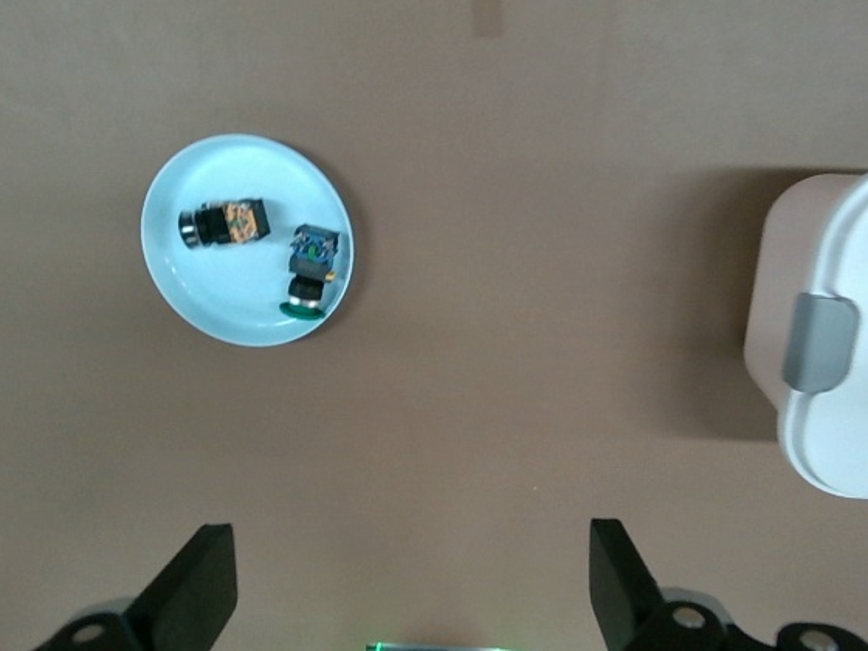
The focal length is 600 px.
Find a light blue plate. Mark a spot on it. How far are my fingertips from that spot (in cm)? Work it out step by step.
Where the fingertips would meet: pixel (416, 533), depth ≈ 16.4 cm
Light blue plate: pixel (227, 290), depth ≈ 54.4 cm
Ahead = object depth − fingertip depth = 54.4 − 16.4 = 38.0 cm
Right of the fingertips ≈ -19.6 cm
Down from the fingertips ≈ -7.6 cm
Straight-line distance = √(ahead² + right² + down²) = √(38.0² + (-19.6)² + (-7.6)²) = 43.4 cm
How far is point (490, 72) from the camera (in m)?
0.48
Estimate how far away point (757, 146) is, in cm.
49.3
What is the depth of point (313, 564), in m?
0.64
